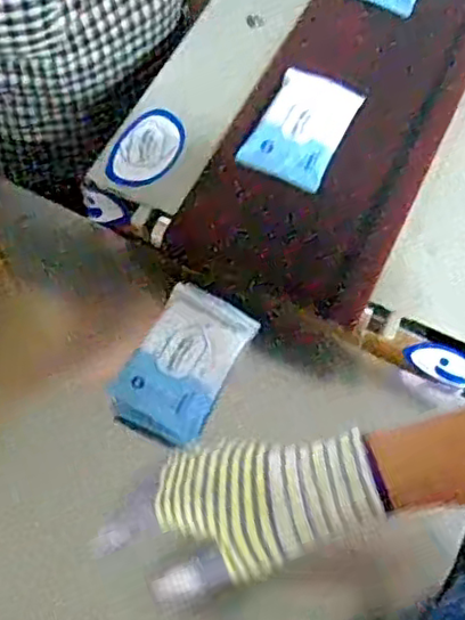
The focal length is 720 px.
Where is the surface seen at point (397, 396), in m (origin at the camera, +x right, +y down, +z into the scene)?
(0.181, 0.095, 0.794)

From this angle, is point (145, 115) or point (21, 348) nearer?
point (145, 115)

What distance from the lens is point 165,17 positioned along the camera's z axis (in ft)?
2.800

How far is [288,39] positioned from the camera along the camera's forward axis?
846mm

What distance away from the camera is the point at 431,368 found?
2.355 feet

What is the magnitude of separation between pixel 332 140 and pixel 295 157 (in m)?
0.047

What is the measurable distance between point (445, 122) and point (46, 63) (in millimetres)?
440

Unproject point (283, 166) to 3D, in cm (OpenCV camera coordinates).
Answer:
(5.1, -14.4, 72.2)

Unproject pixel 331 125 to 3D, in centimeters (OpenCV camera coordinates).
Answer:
(10.3, -19.2, 75.4)

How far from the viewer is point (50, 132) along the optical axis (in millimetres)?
894

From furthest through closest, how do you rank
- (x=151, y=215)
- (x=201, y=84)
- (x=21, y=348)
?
1. (x=21, y=348)
2. (x=201, y=84)
3. (x=151, y=215)

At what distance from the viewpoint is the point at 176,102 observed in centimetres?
77.8

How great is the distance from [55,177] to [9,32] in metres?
0.204

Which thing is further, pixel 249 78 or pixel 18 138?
pixel 18 138

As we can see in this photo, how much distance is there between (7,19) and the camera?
0.744 meters

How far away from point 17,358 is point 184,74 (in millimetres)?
392

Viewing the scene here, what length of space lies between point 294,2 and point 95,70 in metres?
0.254

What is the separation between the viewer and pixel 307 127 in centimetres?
74.6

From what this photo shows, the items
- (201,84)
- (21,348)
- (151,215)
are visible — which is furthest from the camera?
(21,348)

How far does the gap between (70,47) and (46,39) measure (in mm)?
31

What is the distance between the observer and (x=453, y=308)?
2.221 ft

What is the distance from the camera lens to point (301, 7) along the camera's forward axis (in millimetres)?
869

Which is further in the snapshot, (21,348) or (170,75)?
(21,348)
